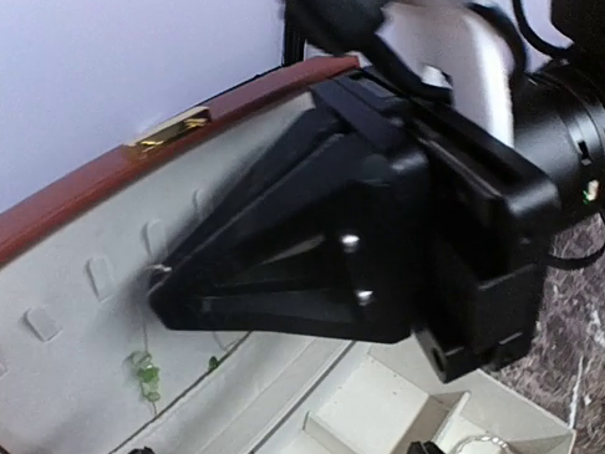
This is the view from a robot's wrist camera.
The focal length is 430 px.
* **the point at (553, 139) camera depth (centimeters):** 10.7
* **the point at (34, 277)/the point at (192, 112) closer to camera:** point at (34, 277)
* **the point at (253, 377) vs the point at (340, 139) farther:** point at (253, 377)
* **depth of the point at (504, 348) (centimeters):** 10.3
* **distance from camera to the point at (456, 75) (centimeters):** 9.9
